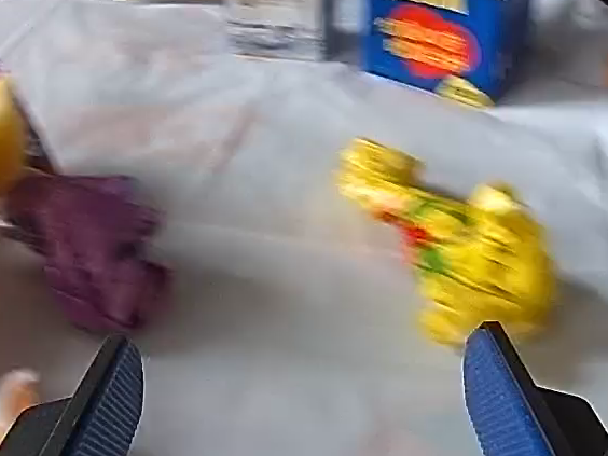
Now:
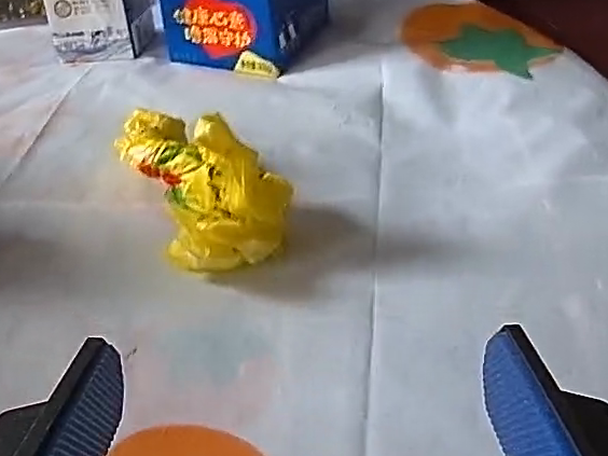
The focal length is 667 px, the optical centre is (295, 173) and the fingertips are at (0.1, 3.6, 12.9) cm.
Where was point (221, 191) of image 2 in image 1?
[504, 269]
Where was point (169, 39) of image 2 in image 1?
[365, 47]
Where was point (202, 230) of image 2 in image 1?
[470, 304]
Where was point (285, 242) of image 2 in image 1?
[547, 321]
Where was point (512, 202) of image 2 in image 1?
out of view
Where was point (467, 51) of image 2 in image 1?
out of view
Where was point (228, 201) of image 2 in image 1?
[509, 280]
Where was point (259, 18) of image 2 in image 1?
[483, 46]
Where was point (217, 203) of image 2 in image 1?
[491, 278]
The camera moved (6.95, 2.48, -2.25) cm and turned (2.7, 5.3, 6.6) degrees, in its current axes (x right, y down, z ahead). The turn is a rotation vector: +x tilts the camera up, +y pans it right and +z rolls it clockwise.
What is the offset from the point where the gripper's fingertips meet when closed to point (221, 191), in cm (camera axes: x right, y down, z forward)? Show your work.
In image 1: (504, 269)
Lens distortion: small
Corrected for the turn = (504, 269) rotated by (-2.7, -5.3, -6.6) degrees = (450, 278)
Parallax in x = 450 − 221 = 229 px
Pixels from centre = 450 − 295 = 155 px
Depth = (focal length × move right − pixels from centre × move ahead) ÷ parallax = (667 × 6.95 − 155 × (-2.25)) ÷ 229 = (4635.65 − (-348.75)) ÷ 229 = 4984.4 ÷ 229 = 21.8 cm
Right of the camera = (x − centre x) × depth ÷ focal length = (221 − 295) × 21.8 ÷ 667 = -2.4 cm
Down from the camera = (y − centre y) × depth ÷ focal length = (191 − 173) × 21.8 ÷ 667 = 0.6 cm
From the fingertips = (right, down, depth) − fingertips = (-2.4, 0.6, 21.8) − (0.1, 3.6, 12.9) = (-2.5, -3.0, 8.9) cm
Between the fingers? no
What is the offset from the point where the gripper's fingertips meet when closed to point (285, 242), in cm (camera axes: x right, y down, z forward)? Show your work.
In image 1: (547, 321)
Lens distortion: large, but it mostly cancels out here
Corrected for the turn = (547, 321) rotated by (-2.7, -5.3, -6.6) degrees = (498, 323)
Parallax in x = 498 − 285 = 213 px
Pixels from centre = 498 − 295 = 203 px
Depth = (focal length × move right − pixels from centre × move ahead) ÷ parallax = (667 × 6.95 − 203 × (-2.25)) ÷ 213 = (4635.65 − (-456.75)) ÷ 213 = 5092.4 ÷ 213 = 23.9 cm
Right of the camera = (x − centre x) × depth ÷ focal length = (285 − 295) × 23.9 ÷ 667 = -0.4 cm
Down from the camera = (y − centre y) × depth ÷ focal length = (242 − 173) × 23.9 ÷ 667 = 2.5 cm
From the fingertips = (right, down, depth) − fingertips = (-0.4, 2.5, 23.9) − (0.1, 3.6, 12.9) = (-0.5, -1.1, 11.0) cm
Between the fingers? no
